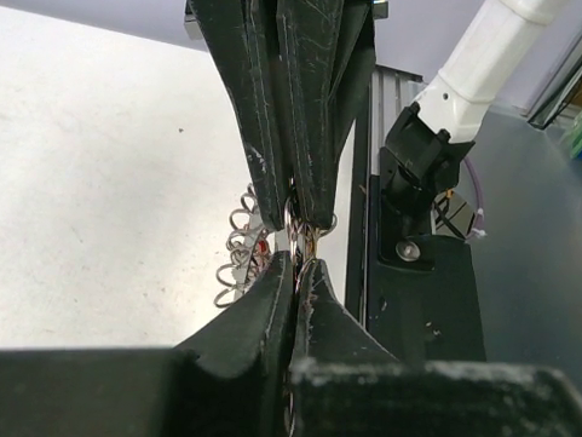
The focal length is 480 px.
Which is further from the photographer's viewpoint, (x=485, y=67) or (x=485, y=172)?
(x=485, y=172)

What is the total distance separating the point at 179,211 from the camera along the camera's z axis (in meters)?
0.564

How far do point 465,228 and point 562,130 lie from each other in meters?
0.347

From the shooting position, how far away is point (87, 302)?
477 millimetres

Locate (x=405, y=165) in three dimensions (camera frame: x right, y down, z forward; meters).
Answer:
(0.130, -0.060, 0.529)

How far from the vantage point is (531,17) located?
404 millimetres

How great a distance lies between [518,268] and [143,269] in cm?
45.6

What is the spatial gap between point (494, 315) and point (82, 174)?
51.3 centimetres

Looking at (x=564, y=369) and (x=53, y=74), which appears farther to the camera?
(x=53, y=74)

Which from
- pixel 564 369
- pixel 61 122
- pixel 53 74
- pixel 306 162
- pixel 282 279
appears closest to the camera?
pixel 282 279

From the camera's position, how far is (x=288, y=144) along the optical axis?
144 mm

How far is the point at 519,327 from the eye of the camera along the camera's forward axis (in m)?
0.541

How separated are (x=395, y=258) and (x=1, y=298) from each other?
41.6 cm

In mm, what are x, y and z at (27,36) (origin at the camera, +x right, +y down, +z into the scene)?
(-391, -269, 715)

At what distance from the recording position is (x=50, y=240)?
51.4cm

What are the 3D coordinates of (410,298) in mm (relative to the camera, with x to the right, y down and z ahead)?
(137, 91, 540)

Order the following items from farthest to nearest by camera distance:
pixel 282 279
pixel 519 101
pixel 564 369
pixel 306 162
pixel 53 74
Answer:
pixel 519 101 > pixel 53 74 > pixel 564 369 > pixel 306 162 > pixel 282 279

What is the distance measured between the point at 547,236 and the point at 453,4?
0.375m

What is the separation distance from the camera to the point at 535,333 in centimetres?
54.0

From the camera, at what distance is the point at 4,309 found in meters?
0.460

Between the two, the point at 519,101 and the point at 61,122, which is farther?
the point at 519,101

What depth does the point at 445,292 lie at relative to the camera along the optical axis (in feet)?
1.813

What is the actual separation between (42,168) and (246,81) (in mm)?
515
